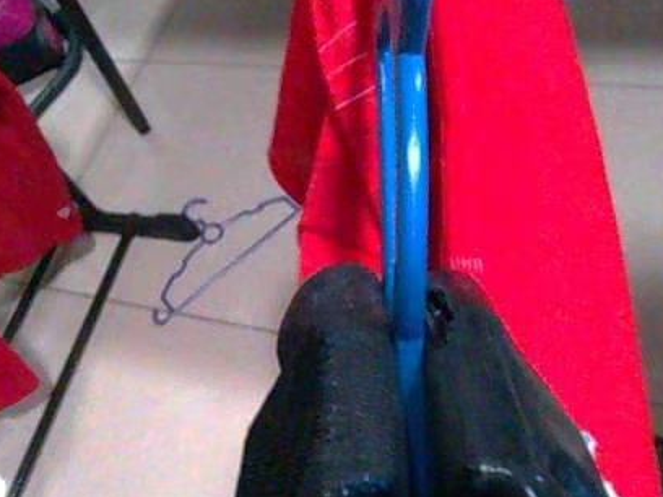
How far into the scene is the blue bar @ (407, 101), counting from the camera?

3.5in

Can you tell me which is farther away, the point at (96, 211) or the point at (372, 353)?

the point at (96, 211)

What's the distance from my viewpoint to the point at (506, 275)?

4.6in

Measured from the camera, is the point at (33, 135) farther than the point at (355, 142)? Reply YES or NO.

YES

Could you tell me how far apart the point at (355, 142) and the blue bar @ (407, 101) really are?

2.0in

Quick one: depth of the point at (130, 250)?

44.0in

